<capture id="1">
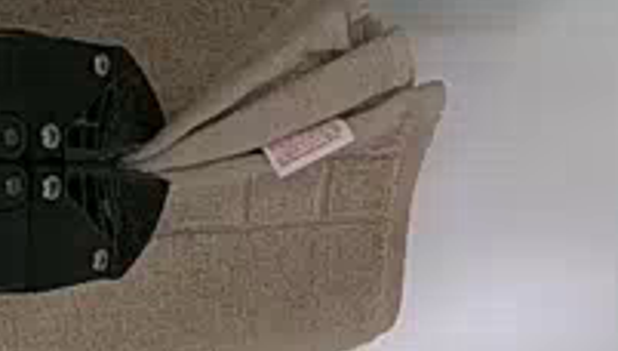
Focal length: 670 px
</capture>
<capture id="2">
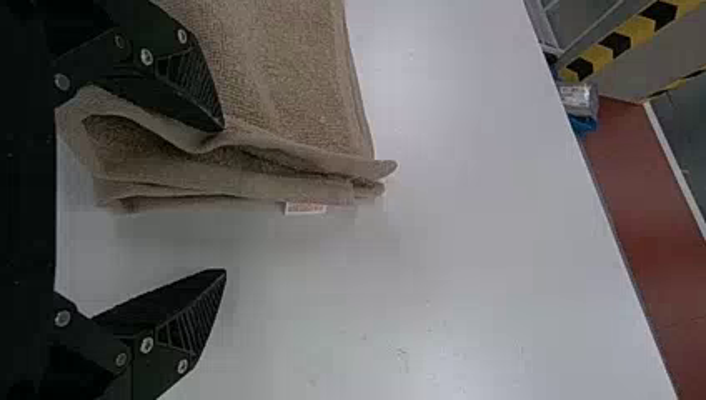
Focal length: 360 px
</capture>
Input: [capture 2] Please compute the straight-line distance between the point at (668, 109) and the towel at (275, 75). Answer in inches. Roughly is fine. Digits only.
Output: 132
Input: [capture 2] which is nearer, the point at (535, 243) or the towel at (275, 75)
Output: towel at (275, 75)
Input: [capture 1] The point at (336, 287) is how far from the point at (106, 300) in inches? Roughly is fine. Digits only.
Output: 4
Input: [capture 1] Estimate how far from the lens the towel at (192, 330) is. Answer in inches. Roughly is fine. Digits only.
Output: 11
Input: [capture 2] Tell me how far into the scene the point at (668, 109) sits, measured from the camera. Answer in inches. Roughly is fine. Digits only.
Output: 102
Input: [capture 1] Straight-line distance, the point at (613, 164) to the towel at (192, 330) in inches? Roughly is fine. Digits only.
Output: 11
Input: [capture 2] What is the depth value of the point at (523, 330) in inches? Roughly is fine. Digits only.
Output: 10
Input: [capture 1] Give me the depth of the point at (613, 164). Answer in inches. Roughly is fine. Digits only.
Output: 15
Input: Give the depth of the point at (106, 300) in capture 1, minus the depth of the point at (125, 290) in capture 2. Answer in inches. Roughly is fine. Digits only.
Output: 4
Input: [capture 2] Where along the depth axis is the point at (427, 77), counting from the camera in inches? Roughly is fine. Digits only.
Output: 12
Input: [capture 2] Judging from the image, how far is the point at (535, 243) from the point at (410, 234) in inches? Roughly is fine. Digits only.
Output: 5
